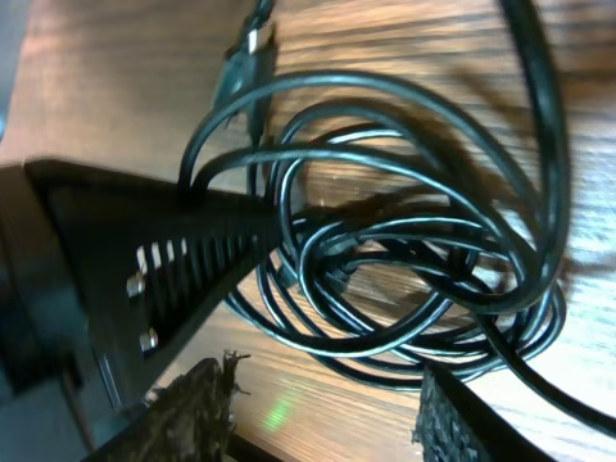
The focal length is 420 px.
Measured from the camera, the farther of pixel 119,185 and pixel 427,375 is pixel 119,185.
The distance from the camera to pixel 594,153 is 101 millimeters.
When pixel 484,95 and pixel 114,27 are compared by distance to the camera, the closer is pixel 484,95.
Measured from the camera, pixel 230,194 is 154 millimeters away.
A straight line from pixel 230,194 to pixel 119,185 would be 39 millimeters long.
Looking through the camera, pixel 166,300 is about 130 millimeters away.
Between pixel 114,27 and pixel 427,375, the distance is 185 millimeters.
